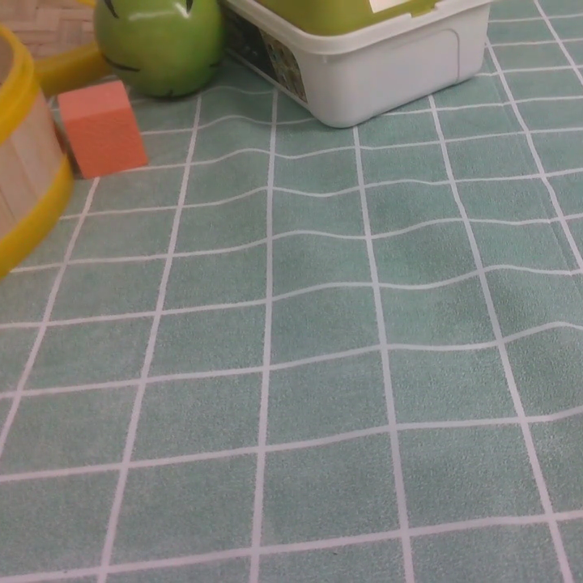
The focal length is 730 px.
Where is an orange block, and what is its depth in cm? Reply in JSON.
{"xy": [96, 112], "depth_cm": 38.3}
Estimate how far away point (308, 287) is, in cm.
32.5
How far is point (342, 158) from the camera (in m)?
0.404
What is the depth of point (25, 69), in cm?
35.8
